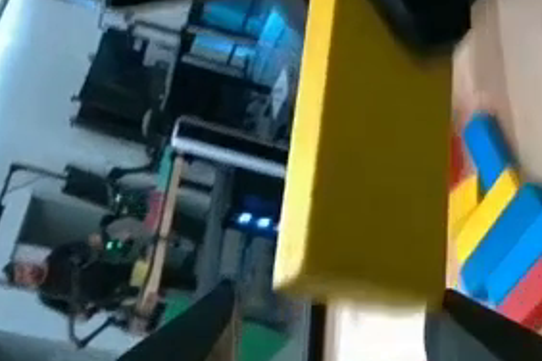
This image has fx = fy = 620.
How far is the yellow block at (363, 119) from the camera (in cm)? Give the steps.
Real span ~ 2.7 cm
Edge pixels: (296, 111), (448, 131)
Apparent span = sqrt((448 - 296)**2 + (131 - 111)**2) = 153 px
Depth = focal length * real span / apparent span = 620 * 2.7 / 153 = 10.9 cm
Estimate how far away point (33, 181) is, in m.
3.886
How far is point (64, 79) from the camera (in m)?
4.051
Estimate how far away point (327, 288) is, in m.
0.101
